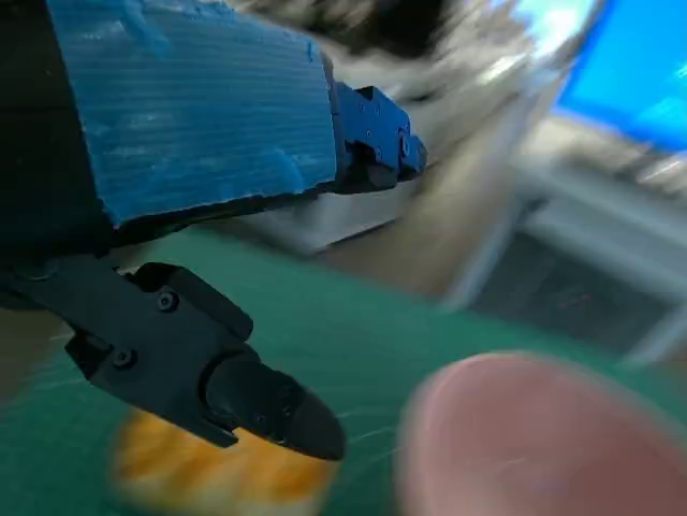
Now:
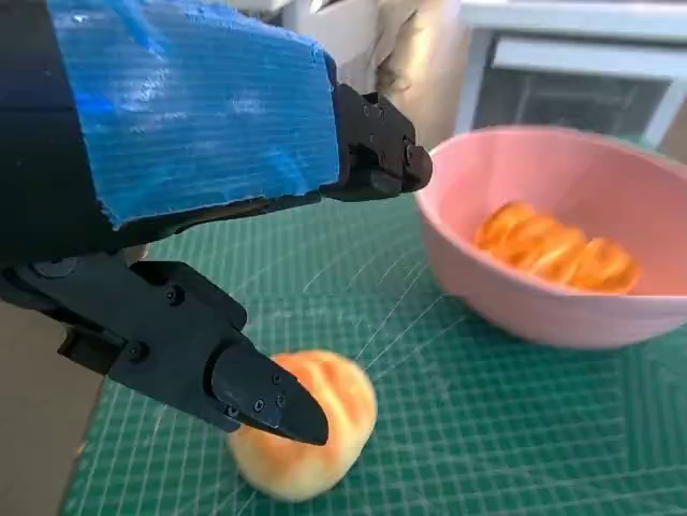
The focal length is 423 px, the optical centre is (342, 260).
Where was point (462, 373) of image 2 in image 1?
out of view
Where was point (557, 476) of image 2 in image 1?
out of view
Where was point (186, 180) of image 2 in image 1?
on the gripper
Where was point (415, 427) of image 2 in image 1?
out of view
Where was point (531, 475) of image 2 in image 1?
out of view
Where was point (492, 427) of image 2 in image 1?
out of view
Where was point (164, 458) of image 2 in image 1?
out of view
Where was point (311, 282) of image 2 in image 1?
hidden
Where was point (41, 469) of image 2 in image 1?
out of view
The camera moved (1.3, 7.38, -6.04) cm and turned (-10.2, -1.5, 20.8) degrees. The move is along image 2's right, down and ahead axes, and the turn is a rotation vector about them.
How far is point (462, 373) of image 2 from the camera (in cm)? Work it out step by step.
Match in image 1: out of view, so can't triangulate
Depth by eye ≈ 27.1 cm
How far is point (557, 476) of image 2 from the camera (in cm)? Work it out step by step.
Match in image 1: out of view, so can't triangulate
Depth by eye ≈ 22.3 cm
